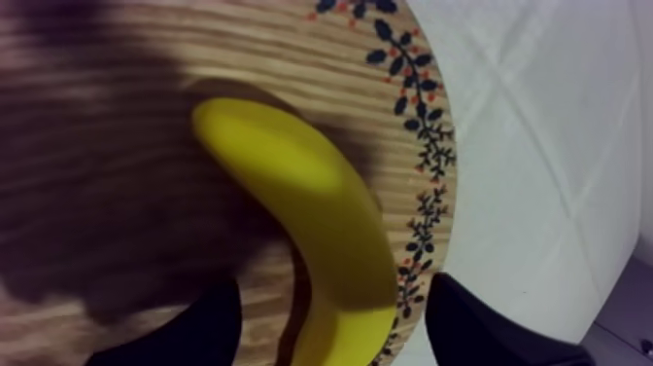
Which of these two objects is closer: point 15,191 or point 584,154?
point 15,191

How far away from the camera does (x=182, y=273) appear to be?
0.129m

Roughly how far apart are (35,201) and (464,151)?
187 mm

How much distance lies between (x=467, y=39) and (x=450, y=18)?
15mm

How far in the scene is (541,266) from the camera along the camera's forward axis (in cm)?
30.1

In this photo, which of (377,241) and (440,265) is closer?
(377,241)

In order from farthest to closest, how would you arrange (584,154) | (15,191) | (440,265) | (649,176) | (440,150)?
1. (649,176)
2. (584,154)
3. (440,265)
4. (440,150)
5. (15,191)

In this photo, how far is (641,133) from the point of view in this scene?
371 millimetres

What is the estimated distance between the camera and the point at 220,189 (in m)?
0.124

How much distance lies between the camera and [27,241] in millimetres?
97

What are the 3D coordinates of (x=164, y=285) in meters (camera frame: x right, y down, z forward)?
(-0.060, 0.037, 0.127)

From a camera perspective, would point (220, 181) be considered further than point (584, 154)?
No

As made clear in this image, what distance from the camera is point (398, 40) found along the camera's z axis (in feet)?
0.416

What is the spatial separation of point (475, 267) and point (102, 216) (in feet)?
0.709

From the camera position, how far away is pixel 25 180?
9.1cm

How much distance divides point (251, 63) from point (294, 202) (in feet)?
0.148

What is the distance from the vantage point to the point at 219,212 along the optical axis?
0.127 m

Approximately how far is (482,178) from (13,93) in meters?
0.216

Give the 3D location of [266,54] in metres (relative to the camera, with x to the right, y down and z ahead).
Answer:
(-0.018, -0.041, 0.110)

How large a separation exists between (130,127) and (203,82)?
0.087ft

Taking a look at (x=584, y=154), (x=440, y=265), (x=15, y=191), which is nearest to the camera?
(x=15, y=191)

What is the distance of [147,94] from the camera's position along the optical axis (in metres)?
0.101

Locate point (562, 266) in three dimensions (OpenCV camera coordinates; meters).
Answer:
(0.254, 0.085, 0.340)
